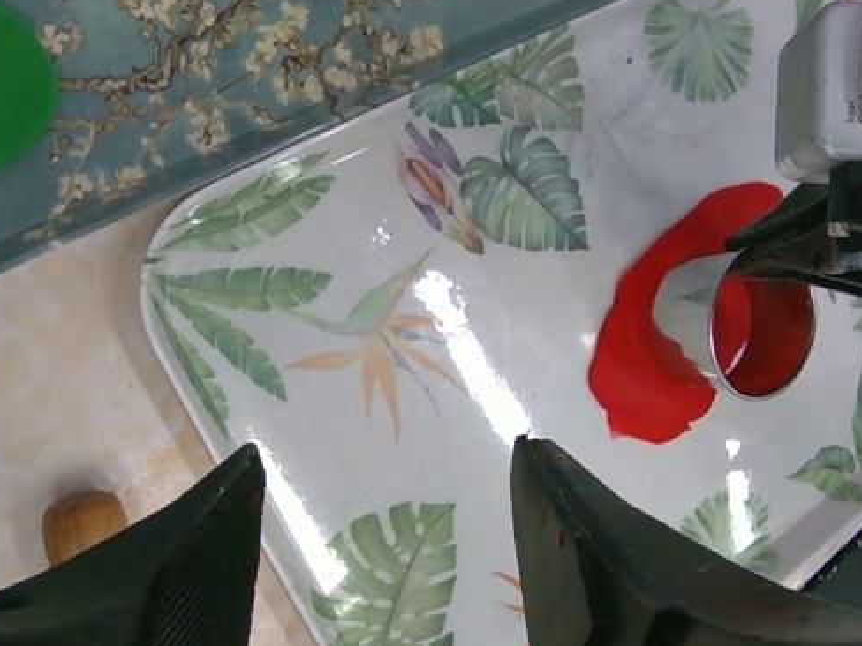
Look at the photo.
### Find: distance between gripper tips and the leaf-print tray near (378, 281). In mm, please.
Around 182 millimetres to the leaf-print tray near (378, 281).

